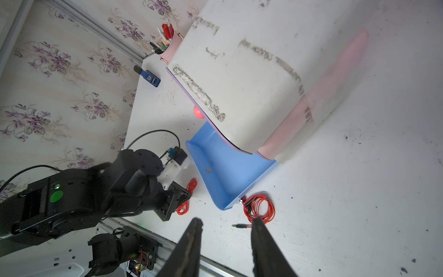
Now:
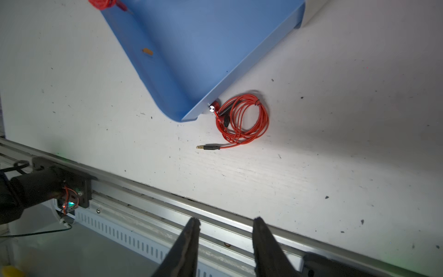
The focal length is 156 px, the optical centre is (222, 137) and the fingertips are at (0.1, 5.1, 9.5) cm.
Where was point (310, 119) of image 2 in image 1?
[299, 211]
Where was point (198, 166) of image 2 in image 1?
[232, 240]
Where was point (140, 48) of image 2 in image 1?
[205, 168]
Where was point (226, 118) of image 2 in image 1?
[249, 207]
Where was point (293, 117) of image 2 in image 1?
[289, 209]
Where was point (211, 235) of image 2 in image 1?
out of view
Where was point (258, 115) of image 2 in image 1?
[267, 207]
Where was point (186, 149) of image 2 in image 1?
[225, 227]
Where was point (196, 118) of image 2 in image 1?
[231, 207]
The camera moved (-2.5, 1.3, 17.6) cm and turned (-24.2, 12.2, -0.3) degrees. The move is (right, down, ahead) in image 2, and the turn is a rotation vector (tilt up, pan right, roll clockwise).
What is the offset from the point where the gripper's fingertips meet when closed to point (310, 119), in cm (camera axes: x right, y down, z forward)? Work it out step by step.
Match in image 1: (299, 211)
Lens distortion: small
With the camera's turn undone = (299, 211) rotated by (24.2, -12.2, 0.3) degrees = (256, 138)
Disparity in x = 256 - 310 = -54 px
Pixels from centre = 256 - 222 = 34 px
Depth = (focal length * move right - pixels from centre * move ahead) / disparity = (156 * (-2.5) - 34 * 17.6) / (-54) = (-390 - 598.4) / (-54) = -988.4 / (-54) = 18.3 cm
Right of the camera: about 10.3 cm
Down from the camera: about -1.9 cm
From the fingertips = (right, down, depth) - fingertips = (10.3, -1.9, 18.3) - (0.1, 5.1, 9.5) = (10.2, -7.0, 8.8) cm
Is that point where the fingertips would close? no
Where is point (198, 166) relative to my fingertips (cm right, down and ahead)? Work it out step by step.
Match in image 1: (232, 240)
Lens distortion: small
With the camera's turn undone = (232, 240) rotated by (24.2, -12.2, 0.3) degrees = (199, 163)
Disparity in y = 163 - 166 = -3 px, too small to triangulate
Depth: about 23.7 cm
Right of the camera: about -3.7 cm
Down from the camera: about 4.2 cm
From the fingertips = (right, down, depth) - fingertips = (-3.7, 4.2, 23.7) - (0.1, 5.1, 9.5) = (-3.8, -0.9, 14.2) cm
Is that point where the fingertips would close? no
